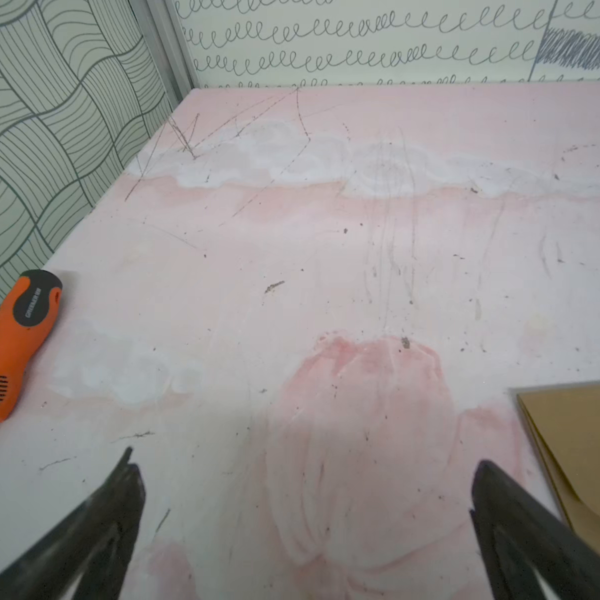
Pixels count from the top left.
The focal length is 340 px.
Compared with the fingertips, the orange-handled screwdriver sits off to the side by 15.9cm left.
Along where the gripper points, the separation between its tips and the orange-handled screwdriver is 10.2cm.
